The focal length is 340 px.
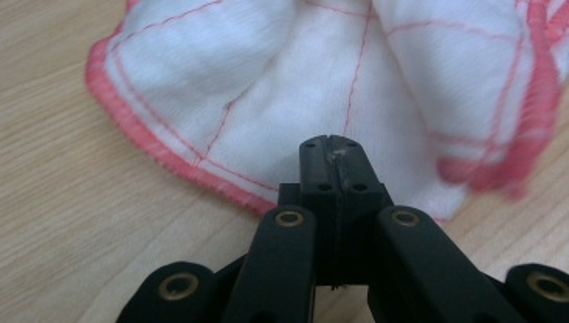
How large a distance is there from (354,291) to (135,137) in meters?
0.085

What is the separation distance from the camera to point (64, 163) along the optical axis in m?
0.124

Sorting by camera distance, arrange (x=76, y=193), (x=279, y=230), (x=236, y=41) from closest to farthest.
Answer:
(x=279, y=230)
(x=236, y=41)
(x=76, y=193)

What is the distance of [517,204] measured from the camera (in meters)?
0.106

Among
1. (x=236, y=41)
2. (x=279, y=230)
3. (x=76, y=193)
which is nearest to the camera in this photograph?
(x=279, y=230)

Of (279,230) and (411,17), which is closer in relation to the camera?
(279,230)

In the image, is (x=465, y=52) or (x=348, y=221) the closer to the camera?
(x=348, y=221)

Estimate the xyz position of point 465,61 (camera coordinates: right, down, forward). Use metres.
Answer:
(0.062, -0.034, 0.111)

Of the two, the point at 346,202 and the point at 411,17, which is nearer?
the point at 346,202

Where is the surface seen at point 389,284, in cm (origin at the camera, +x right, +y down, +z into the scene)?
(2.1, 2.5, 6.8)

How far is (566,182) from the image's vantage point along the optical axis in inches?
4.22

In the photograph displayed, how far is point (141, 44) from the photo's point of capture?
93mm

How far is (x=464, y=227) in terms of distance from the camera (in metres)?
0.104

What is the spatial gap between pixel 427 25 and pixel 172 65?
8.0 cm

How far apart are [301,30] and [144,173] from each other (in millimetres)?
77

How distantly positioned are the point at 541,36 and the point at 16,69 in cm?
20.9

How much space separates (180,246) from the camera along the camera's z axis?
108mm

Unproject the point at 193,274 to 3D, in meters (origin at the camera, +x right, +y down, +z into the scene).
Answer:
(-0.016, 0.020, 0.061)

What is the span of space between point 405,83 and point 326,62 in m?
0.028

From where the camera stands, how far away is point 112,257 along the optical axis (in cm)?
10.9

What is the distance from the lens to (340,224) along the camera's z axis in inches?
3.07

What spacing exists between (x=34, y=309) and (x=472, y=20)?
168 millimetres

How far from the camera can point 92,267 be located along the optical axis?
108 mm
